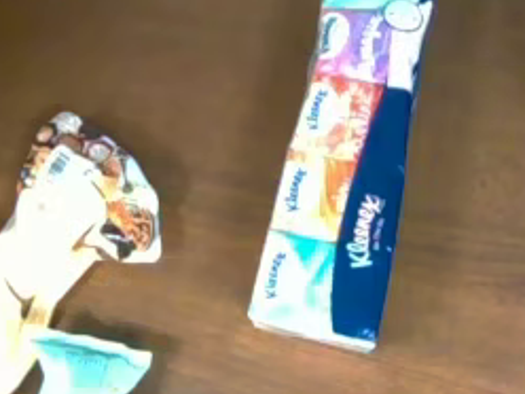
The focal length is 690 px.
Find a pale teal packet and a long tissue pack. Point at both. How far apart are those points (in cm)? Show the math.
Pale teal packet: at (96, 369), depth ≈ 42.9 cm
Long tissue pack: at (320, 291), depth ≈ 39.3 cm
Gap in the image plane ≈ 14.6 cm
Depth gap = 42.9 - 39.3 = 3.6 cm
Straight-line distance = √(gap in the image plane² + depth gap²) = √(14.6² + 3.6²) = 15.0 cm
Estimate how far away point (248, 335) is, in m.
0.444
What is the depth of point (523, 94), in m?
0.477
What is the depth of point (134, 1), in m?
0.585
